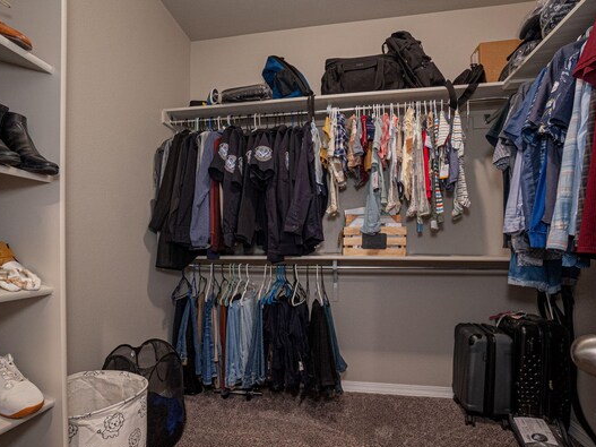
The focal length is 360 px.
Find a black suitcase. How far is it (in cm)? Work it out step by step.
Location: (540, 367)
Edge pixels: (529, 315), (551, 419)
Apparent span = sqrt((551 - 529)**2 + (419 - 315)**2) = 106 px
Actual span ~ 55.8 cm
Distance from the camera = focal length * actual span / apparent span = 360 * 55.8 / 106 = 189.5 cm
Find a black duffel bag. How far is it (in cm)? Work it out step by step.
Location: (362, 75)
Edge pixels: (321, 78), (403, 72)
Apparent span = sqrt((403 - 321)**2 + (78 - 72)**2) = 82 px
Actual span ~ 48.3 cm
Distance from the camera = focal length * actual span / apparent span = 360 * 48.3 / 82 = 212.0 cm
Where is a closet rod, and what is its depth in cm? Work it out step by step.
Location: (316, 114)
Edge pixels: (166, 121), (506, 97)
Apparent span = sqrt((506 - 166)**2 + (121 - 97)**2) = 341 px
Actual span ~ 225.9 cm
Distance from the camera = focal length * actual span / apparent span = 360 * 225.9 / 341 = 238.5 cm
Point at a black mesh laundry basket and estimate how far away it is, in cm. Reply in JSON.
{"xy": [157, 390], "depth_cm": 180.2}
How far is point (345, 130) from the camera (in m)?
2.114
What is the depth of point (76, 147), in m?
1.674
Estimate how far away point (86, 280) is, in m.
1.719
